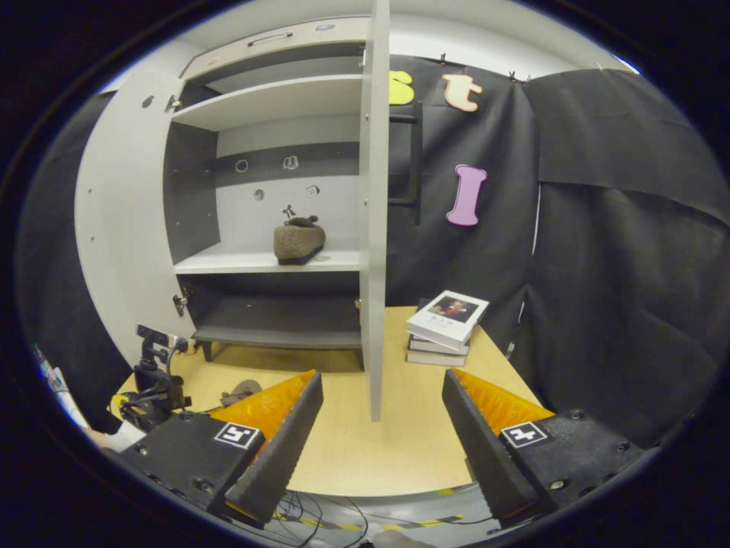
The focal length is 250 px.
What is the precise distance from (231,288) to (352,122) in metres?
0.733

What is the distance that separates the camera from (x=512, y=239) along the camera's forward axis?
3.059ft

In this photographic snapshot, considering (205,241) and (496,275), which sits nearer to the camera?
(205,241)

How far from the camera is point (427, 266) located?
1011 millimetres

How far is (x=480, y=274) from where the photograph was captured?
1005 mm

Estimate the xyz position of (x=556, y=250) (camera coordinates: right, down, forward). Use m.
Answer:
(0.802, -0.122, 0.786)

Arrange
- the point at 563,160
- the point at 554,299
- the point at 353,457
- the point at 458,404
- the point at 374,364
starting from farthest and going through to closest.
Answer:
the point at 554,299, the point at 563,160, the point at 353,457, the point at 374,364, the point at 458,404

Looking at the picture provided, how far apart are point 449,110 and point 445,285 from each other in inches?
35.94

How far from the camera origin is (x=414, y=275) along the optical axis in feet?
3.369

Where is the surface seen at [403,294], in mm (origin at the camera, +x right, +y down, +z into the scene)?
(168, 100, 1055)

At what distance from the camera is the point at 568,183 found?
0.644 m

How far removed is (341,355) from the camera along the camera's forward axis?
25.67 inches

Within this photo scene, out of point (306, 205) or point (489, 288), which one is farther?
point (489, 288)

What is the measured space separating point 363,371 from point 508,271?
2.734ft

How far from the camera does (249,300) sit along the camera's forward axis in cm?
72.7

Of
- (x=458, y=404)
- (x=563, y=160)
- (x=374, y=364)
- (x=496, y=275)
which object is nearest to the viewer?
(x=458, y=404)

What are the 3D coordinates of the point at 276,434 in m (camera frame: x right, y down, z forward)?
(-0.037, 0.072, 0.072)

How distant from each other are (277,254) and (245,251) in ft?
0.720

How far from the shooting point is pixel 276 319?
0.620 m

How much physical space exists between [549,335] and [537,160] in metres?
0.910

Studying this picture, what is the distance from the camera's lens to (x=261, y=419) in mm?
82

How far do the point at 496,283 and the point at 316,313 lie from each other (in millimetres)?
827

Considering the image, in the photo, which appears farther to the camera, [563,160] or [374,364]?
[563,160]
